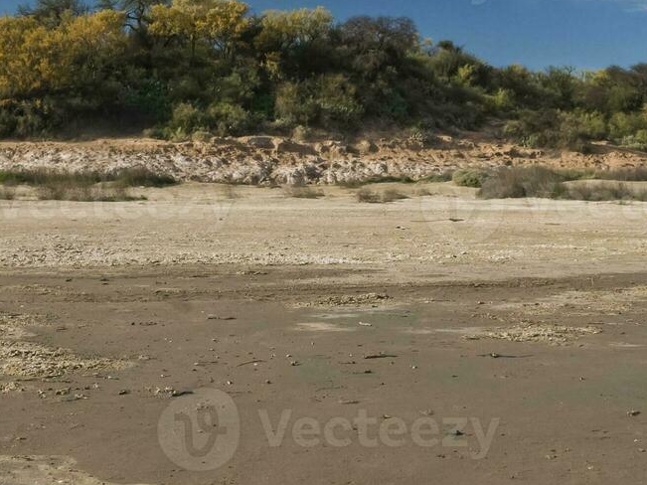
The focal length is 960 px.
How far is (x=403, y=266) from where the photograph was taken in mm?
12904

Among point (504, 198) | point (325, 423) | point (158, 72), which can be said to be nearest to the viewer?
point (325, 423)

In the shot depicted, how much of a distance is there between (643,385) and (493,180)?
20710 millimetres

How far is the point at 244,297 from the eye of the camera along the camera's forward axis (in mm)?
10131

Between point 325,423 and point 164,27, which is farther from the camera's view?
point 164,27

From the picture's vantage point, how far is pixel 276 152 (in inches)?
1332

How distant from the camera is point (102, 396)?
6.14 metres

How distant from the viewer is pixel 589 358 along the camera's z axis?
7491 millimetres

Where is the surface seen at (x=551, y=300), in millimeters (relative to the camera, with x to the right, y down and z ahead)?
(2390, 611, 10275)

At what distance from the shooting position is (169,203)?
2338cm

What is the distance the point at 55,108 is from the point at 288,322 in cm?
2881

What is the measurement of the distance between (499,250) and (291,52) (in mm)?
27500

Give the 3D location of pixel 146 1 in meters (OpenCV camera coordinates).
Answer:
(-7.99, -10.87, 42.77)

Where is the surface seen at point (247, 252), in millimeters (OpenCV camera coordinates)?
(-1118, 152, 14063)

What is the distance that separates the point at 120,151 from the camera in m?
32.5

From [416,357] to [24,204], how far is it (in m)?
16.8

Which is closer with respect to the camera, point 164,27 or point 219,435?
point 219,435

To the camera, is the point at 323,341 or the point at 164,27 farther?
the point at 164,27

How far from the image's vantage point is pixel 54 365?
6878 mm

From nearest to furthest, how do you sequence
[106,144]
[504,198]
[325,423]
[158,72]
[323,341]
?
[325,423], [323,341], [504,198], [106,144], [158,72]

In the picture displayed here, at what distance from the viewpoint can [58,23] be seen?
1590 inches

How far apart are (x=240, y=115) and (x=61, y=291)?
25.5m

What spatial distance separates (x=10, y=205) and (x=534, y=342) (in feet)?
55.2
